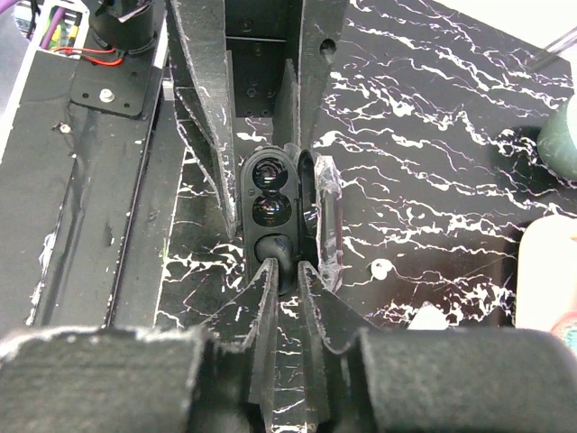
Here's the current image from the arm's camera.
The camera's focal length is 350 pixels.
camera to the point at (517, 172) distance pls 58.4 cm
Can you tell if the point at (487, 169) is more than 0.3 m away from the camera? Yes
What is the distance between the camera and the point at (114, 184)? 36.4 cm
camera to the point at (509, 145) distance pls 59.3 cm
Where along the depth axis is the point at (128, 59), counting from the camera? 38.9 cm
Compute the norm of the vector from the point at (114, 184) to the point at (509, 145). 60.5 cm
